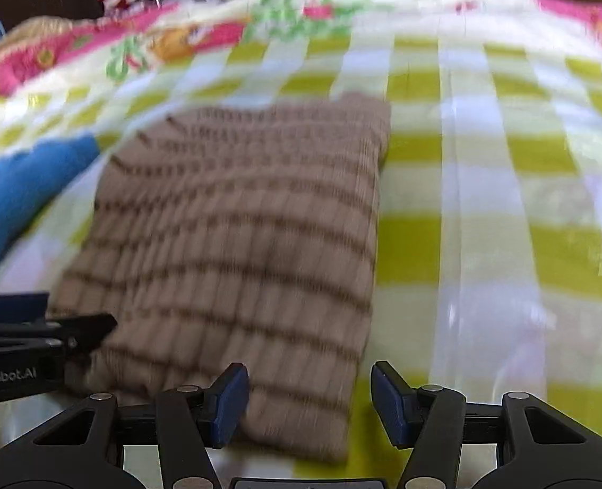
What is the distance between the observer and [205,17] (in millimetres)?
822

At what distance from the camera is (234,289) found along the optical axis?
0.599 feet

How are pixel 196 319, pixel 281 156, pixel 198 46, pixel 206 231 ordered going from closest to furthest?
1. pixel 196 319
2. pixel 206 231
3. pixel 281 156
4. pixel 198 46

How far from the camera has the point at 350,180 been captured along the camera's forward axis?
0.708ft

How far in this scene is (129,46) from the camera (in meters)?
0.619

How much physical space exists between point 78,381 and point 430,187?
0.246 metres

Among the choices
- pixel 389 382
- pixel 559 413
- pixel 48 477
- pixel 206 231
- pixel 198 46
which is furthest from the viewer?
pixel 198 46

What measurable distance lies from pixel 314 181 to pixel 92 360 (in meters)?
0.147

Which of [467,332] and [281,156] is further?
[281,156]

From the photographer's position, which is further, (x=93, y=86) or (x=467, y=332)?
(x=93, y=86)

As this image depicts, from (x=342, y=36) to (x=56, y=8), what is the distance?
4.146ft

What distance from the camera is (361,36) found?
0.475 meters

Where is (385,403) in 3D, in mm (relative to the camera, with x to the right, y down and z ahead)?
(25, 47, 109)

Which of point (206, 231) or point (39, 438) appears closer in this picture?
point (39, 438)

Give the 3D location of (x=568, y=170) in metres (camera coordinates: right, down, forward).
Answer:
(0.202, -0.061, 0.248)

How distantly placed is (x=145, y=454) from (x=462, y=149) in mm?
293

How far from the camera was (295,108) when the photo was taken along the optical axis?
260mm

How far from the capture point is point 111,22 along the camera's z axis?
3.474 feet

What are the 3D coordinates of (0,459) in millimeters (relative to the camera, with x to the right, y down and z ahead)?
(-57, 38, 49)

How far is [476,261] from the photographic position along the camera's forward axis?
0.207 m

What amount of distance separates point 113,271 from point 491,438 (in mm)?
198

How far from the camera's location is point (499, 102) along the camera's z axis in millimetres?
320

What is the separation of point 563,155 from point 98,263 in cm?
33.9
